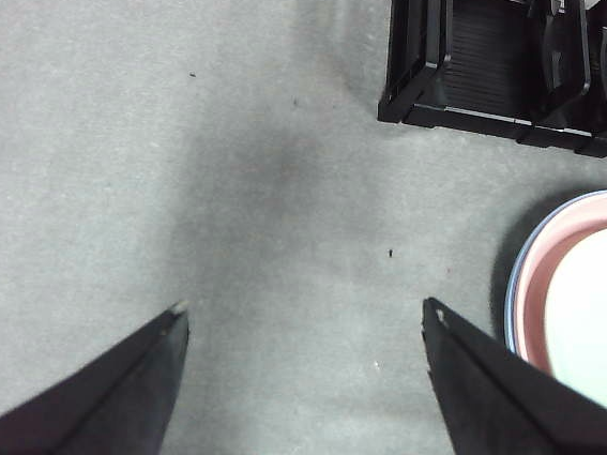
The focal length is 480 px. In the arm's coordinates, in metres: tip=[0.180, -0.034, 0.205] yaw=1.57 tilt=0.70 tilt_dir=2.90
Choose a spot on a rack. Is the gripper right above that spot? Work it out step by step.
Rack: at (514, 47)
Going straight down, the gripper lands at: (248, 341)
Gap right in the picture ≈ 0.199 m
Gap up in the picture ≈ 0.221 m
Picture right, in the arm's axes = (cos(yaw), sin(yaw)) = (cos(1.57), sin(1.57)) = (0.001, 1.000)
Picture up, in the arm's axes = (-sin(yaw), cos(yaw)) = (-1.000, 0.001)
Move = gap right × picture right + gap up × picture up = 0.199 × (0.001, 1.000) + 0.221 × (-1.000, 0.001) = (-0.221, 0.199) m
Goal = tip + move = (0.180, -0.034) + (-0.221, 0.199) = (-0.041, 0.165) m
Distance to move = √((-0.221)² + 0.199²) = 0.297 m
Lined up (within 0.02 m)? 0.297 ≥ 0.02, so no
